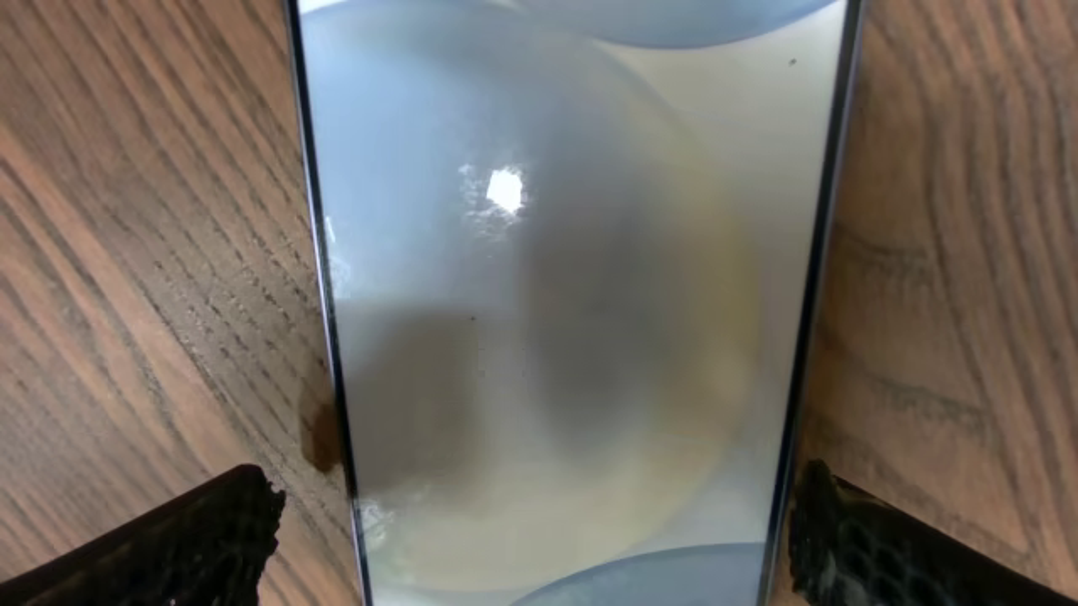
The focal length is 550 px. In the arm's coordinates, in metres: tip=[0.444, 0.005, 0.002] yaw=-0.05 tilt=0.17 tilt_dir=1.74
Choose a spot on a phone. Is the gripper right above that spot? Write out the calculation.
Phone: pixel (575, 150)
Going straight down, the gripper lands at: (535, 497)
Gap right in the picture ≈ 0.005 m
Gap up in the picture ≈ 0.058 m
Picture right, in the arm's axes = (cos(yaw), sin(yaw)) = (cos(-0.05), sin(-0.05)) = (0.999, -0.050)
Picture up, in the arm's axes = (-sin(yaw), cos(yaw)) = (0.050, 0.999)
Move = gap right × picture right + gap up × picture up = 0.005 × (0.999, -0.050) + 0.058 × (0.050, 0.999) = (0.008, 0.058) m
Target = tip + move = (0.444, 0.005) + (0.008, 0.058) = (0.452, 0.063) m
Length of the move = √(0.008² + 0.058²) = 0.059 m
Lined up (within 0.02 m)? 0.059 ≥ 0.02, so no
